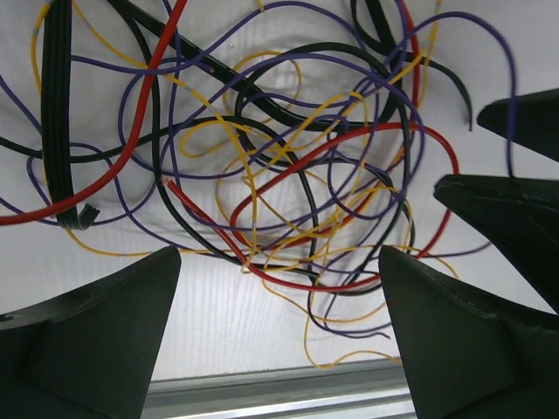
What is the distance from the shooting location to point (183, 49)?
0.490 feet

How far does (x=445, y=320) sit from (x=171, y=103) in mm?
142

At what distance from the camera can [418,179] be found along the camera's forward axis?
0.21 m

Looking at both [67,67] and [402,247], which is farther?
[402,247]

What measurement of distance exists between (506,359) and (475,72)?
185 millimetres

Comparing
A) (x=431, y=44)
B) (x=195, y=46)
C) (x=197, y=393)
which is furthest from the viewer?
(x=197, y=393)

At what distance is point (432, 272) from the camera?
10.4 cm

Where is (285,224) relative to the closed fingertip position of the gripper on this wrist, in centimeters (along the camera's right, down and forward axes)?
(1.1, -1.4, 5.3)

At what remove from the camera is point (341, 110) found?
177 mm

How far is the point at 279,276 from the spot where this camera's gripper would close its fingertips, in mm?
75

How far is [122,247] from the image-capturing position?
0.616 ft

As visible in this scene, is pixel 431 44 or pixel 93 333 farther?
pixel 431 44

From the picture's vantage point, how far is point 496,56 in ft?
0.62

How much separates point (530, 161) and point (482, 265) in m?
0.09

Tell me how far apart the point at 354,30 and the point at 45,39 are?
0.427 ft

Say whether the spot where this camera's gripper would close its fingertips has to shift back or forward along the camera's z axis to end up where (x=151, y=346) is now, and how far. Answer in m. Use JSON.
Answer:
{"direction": "back", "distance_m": 0.030}

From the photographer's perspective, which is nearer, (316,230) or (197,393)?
(316,230)

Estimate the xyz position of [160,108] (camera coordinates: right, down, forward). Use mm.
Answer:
(-51, -53, 160)

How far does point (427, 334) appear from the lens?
98mm

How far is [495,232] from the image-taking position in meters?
0.12

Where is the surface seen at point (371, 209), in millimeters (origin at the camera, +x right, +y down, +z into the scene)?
(66, -7, 214)

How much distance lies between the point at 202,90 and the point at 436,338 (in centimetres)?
14.1

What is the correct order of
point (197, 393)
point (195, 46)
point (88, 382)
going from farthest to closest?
point (197, 393), point (195, 46), point (88, 382)

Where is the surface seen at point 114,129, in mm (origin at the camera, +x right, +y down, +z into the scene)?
(-72, -43, 160)

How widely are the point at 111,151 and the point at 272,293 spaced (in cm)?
13.0

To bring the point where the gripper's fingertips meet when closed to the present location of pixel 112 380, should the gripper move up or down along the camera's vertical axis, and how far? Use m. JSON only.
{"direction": "down", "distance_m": 0.026}

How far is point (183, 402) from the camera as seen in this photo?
0.26 metres
